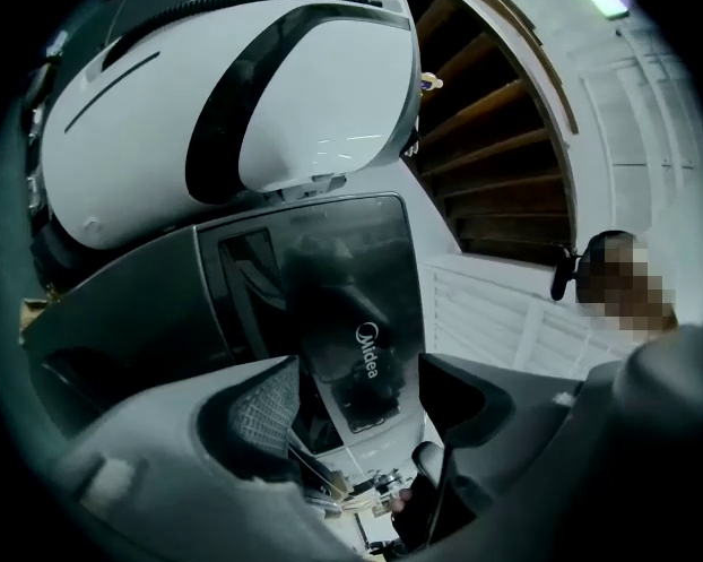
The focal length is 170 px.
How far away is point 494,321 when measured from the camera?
170.3 centimetres

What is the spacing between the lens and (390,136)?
0.889 feet

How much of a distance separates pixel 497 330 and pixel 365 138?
7.924ft

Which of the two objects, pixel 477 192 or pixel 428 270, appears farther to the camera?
pixel 428 270

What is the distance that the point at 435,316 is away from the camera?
287.9 centimetres

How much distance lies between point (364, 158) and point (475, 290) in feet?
7.419

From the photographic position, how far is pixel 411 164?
1.405 m

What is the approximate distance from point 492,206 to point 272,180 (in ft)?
5.263

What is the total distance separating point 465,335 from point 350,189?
251.5cm

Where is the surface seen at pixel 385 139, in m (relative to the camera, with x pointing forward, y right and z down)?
(0.277, 0.068, -0.283)

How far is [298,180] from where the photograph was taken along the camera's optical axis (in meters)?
0.420

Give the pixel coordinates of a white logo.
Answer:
[371, 359]

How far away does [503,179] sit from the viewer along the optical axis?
2.677ft

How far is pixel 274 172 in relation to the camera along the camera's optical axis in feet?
0.953

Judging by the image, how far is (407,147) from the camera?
1.405ft

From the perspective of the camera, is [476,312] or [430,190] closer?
[430,190]

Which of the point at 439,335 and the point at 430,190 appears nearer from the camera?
the point at 430,190

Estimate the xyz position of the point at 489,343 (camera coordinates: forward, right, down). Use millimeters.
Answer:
(1800, 1801, 833)
